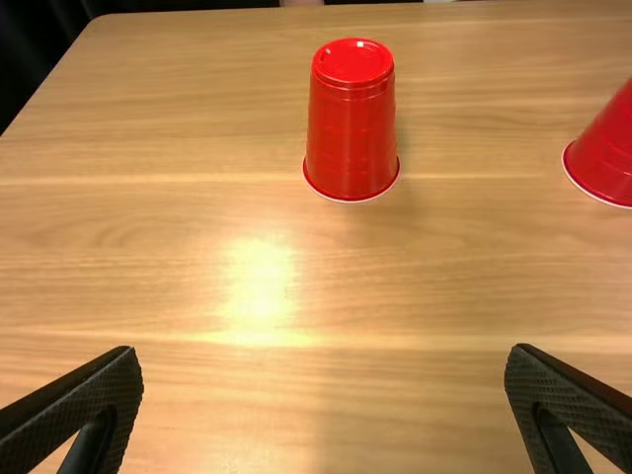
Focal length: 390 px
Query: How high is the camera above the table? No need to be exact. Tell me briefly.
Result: The lens's height over the table is 28 centimeters.
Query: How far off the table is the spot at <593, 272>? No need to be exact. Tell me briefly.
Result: Relative to the table, the height of the spot at <593, 272> is 0 centimeters.
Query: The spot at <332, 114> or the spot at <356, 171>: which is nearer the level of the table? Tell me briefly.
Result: The one that's lower is the spot at <356, 171>.
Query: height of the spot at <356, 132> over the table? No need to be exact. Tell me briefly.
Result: Relative to the table, the height of the spot at <356, 132> is 7 centimeters.
